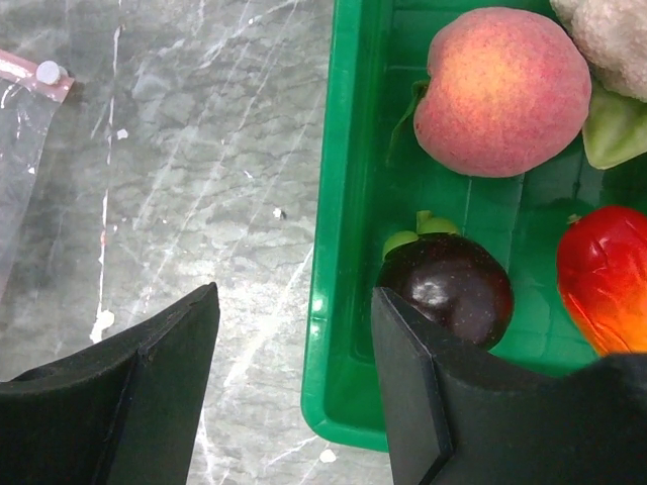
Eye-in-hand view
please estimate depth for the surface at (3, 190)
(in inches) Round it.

12 in

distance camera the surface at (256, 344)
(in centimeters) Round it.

28 cm

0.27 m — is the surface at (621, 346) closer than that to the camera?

yes

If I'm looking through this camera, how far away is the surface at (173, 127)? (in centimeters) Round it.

26 cm

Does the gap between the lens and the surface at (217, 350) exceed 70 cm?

no

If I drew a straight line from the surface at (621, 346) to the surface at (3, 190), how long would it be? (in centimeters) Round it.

38 cm

